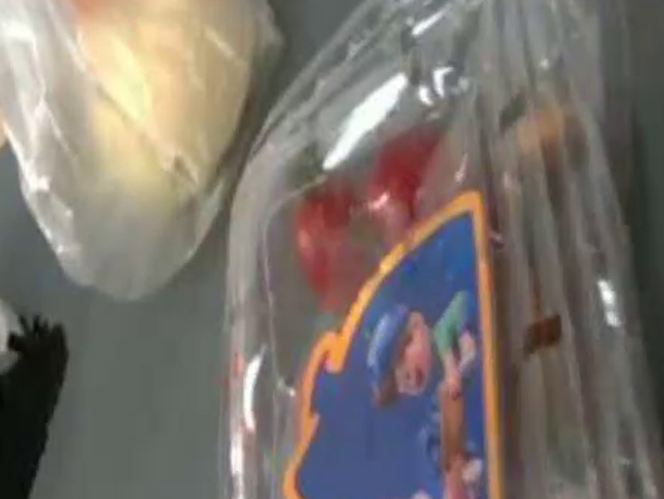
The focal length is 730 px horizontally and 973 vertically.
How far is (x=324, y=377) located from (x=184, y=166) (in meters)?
0.119

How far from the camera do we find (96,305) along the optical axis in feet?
1.066

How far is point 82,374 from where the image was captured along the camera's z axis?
31.5cm

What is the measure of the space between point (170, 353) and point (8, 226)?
23.5 centimetres

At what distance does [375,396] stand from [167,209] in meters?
0.137

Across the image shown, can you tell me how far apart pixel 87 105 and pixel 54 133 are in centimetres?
1.3

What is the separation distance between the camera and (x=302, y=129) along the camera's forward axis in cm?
18.8

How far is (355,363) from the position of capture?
149 millimetres

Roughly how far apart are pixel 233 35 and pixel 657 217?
157 mm

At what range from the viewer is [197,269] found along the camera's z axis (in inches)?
10.60

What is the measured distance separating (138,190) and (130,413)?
69 millimetres

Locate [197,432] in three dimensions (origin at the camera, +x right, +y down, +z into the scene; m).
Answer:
(-0.046, 0.047, 0.243)

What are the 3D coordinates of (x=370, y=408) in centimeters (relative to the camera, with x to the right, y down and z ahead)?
(0.7, 2.4, 14.2)

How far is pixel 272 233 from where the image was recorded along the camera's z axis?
18.8cm

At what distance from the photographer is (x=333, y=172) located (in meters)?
0.179

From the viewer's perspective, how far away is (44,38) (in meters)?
0.227

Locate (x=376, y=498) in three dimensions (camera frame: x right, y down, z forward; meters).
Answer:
(0.008, 0.035, 0.133)

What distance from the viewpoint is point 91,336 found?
320 mm
